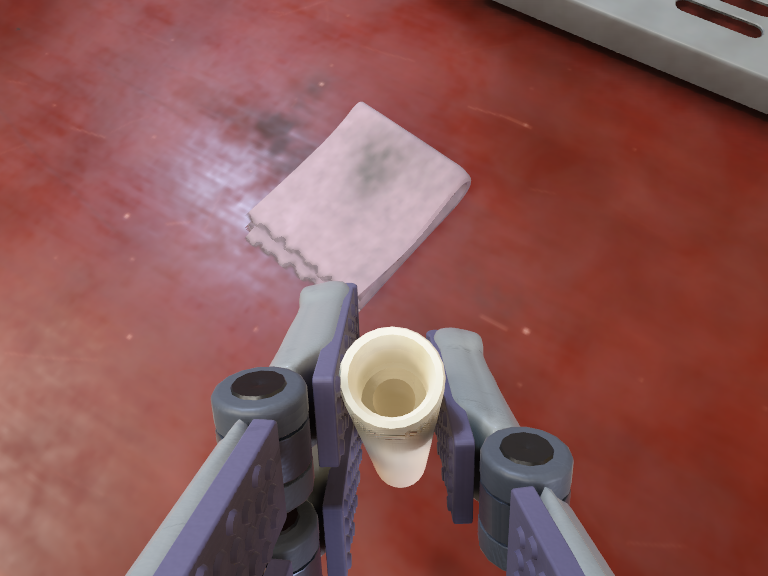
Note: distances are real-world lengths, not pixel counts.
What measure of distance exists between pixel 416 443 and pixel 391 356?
1.9cm

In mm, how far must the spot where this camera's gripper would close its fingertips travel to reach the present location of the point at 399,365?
17

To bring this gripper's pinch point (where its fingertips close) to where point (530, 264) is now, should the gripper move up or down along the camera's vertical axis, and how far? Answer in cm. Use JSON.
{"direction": "up", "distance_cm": 3.7}

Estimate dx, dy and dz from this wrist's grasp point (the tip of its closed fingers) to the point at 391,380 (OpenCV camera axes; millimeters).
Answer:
(-1, -6, -12)

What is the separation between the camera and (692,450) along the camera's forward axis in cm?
25.7

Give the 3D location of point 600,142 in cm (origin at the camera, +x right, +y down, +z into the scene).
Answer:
(12.2, -8.2, 32.4)

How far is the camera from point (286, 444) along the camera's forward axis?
0.09 metres

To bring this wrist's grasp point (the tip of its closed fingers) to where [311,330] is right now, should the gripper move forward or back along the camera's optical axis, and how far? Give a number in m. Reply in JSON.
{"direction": "back", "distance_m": 0.019}

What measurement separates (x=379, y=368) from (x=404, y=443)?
1.6 centimetres

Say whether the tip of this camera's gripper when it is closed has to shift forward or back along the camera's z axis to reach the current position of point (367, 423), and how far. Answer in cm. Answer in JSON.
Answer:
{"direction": "back", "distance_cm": 3.5}

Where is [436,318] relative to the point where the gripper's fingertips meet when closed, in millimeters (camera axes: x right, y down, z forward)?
(24, -10, 154)

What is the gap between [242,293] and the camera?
0.29 m

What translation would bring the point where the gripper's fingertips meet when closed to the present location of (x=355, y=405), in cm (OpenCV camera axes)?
(-0.7, -0.5, -3.4)

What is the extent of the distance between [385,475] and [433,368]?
0.09 meters

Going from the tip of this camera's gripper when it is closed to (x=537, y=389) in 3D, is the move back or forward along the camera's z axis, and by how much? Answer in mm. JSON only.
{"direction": "forward", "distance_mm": 139}

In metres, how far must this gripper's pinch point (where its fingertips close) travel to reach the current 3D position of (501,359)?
0.15

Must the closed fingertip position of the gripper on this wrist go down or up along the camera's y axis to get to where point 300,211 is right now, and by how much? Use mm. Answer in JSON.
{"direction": "up", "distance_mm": 64}

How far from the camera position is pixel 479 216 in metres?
0.31

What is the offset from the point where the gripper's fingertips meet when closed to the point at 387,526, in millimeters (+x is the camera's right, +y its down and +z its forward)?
(-1, 77, 117)

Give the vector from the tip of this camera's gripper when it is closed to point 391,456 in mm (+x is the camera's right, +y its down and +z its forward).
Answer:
(-1, 12, -5)
